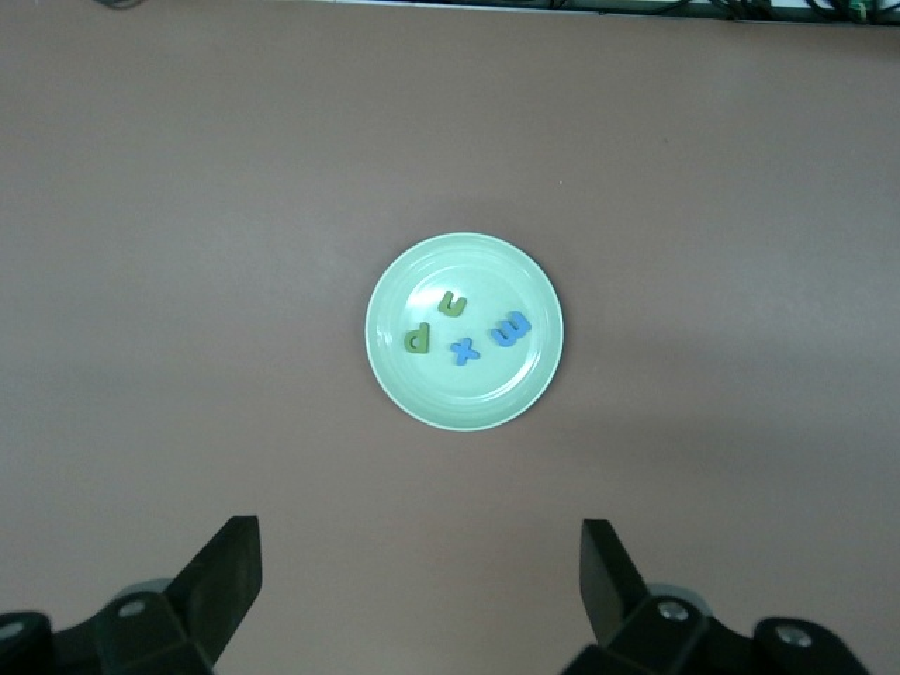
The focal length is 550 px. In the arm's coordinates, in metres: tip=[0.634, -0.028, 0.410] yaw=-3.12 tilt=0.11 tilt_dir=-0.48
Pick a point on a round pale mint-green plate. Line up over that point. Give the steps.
Round pale mint-green plate: pixel (452, 390)
Spot straight below the gripper: (482, 388)
Gap right in the picture ≈ -0.032 m
Gap up in the picture ≈ -0.002 m
Picture right, in the arm's axes = (cos(yaw), sin(yaw)) = (cos(-3.12), sin(-3.12)) = (-1.000, -0.022)
Picture up, in the arm's axes = (-sin(yaw), cos(yaw)) = (0.022, -1.000)
Move = gap right · picture right + gap up · picture up = -0.032 · (-1.000, -0.022) + (-0.002) · (0.022, -1.000) = (0.032, 0.003) m
New position = tip + move = (0.634, -0.028) + (0.032, 0.003) = (0.666, -0.025) m
Length of the move = √(0.032² + 0.003²) = 0.032 m
Lined up to begin with (within 0.02 m)? 0.032 ≥ 0.02, so no
